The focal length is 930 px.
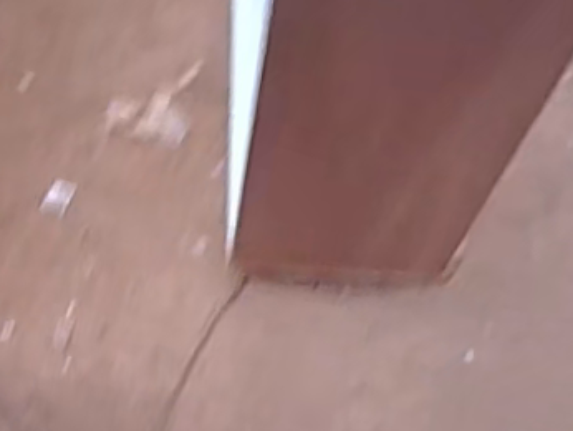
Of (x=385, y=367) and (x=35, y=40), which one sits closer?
(x=385, y=367)

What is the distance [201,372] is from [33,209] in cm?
46.4

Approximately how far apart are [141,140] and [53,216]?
237mm

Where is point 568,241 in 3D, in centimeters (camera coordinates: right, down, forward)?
(51.9, 4.9, 177.5)

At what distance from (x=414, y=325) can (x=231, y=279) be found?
340 millimetres

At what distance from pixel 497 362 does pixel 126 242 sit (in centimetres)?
70.3

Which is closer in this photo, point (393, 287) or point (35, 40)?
point (393, 287)

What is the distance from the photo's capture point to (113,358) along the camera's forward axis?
1595 millimetres

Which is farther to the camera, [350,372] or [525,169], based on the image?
[525,169]

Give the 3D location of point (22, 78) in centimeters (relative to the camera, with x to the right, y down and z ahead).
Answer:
(-54.1, -28.1, 188.9)

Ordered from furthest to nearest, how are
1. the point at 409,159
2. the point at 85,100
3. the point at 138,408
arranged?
the point at 85,100 > the point at 138,408 > the point at 409,159

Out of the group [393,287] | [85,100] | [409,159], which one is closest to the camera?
[409,159]

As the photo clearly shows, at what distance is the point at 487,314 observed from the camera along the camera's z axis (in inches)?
67.42

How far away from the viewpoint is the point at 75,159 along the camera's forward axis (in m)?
1.813

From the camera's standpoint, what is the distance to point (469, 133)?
4.288ft

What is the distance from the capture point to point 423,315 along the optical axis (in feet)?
5.585

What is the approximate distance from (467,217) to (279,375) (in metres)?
0.424

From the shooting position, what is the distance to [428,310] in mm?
1708

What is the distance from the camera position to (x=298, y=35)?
3.815 ft

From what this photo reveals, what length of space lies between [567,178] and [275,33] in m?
0.865

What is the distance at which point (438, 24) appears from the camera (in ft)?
3.712

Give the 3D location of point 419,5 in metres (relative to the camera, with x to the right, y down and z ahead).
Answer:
(0.153, -0.241, 1.107)

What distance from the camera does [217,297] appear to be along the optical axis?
1.687 meters
